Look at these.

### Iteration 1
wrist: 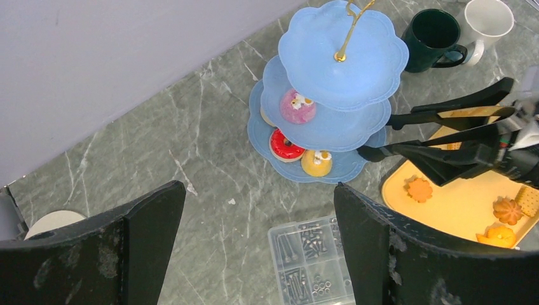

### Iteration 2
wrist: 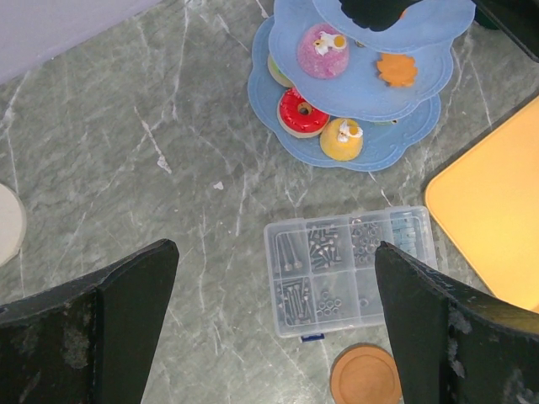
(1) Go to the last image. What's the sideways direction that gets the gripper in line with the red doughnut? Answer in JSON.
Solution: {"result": "right"}
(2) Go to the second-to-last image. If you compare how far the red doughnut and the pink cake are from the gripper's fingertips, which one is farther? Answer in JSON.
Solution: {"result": "red doughnut"}
